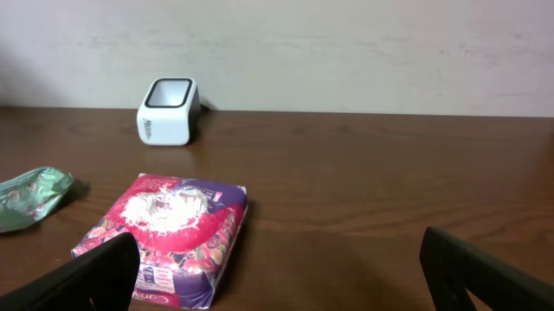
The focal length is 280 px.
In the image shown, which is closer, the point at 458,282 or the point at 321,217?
the point at 458,282

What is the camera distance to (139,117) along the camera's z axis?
458mm

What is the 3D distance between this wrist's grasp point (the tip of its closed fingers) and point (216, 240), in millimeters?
158

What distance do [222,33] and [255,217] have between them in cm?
36.9

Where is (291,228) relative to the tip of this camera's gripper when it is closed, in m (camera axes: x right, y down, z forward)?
(0.020, 0.051, 0.229)

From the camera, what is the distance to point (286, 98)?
0.59 metres

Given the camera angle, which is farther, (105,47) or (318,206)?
(105,47)

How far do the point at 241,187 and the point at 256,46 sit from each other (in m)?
0.34

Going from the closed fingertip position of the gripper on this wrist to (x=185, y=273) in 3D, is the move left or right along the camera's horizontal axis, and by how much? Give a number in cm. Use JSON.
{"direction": "left", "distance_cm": 6.8}

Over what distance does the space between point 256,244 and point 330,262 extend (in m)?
0.08

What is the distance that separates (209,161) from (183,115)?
0.292ft

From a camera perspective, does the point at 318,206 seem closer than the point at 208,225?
No

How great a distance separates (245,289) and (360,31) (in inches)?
18.54

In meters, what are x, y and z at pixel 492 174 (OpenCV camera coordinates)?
(0.320, 0.030, 0.408)

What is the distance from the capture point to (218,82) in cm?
58.4

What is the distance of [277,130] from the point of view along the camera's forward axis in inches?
21.18

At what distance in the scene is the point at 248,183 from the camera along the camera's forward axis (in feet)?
1.30

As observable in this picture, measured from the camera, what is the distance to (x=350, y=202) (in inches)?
14.13

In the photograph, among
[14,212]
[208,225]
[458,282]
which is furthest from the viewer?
[14,212]

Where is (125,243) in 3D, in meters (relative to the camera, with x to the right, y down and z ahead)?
(-0.047, 0.028, 0.088)

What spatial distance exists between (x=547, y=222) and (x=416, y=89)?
31.9 cm

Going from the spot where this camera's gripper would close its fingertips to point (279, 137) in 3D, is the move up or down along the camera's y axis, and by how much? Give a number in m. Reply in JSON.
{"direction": "up", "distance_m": 0.065}

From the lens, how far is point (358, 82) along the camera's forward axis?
0.56 metres

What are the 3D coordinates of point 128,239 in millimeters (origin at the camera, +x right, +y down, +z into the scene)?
(-47, 27, 89)

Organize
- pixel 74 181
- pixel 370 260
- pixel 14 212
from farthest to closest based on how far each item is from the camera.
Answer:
pixel 74 181
pixel 14 212
pixel 370 260

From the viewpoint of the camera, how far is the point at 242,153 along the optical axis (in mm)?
467

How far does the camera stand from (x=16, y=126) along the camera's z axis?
56.4cm
